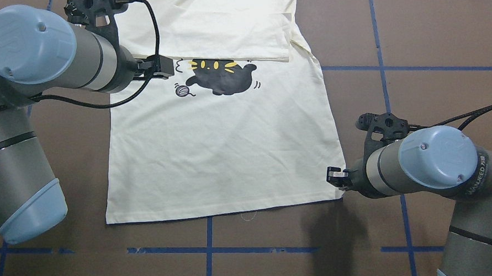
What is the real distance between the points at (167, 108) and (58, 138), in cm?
24.2
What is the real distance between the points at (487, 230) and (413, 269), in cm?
31.3
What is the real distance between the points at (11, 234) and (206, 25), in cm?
64.6
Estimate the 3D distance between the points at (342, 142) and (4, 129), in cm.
65.4
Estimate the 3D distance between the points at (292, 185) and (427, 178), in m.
0.349
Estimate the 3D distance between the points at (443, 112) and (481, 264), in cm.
46.3
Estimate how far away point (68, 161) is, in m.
0.819
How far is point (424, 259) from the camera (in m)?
0.759
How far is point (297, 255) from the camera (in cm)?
75.6
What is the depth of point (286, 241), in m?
0.765
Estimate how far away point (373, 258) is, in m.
0.756
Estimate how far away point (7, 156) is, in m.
0.415
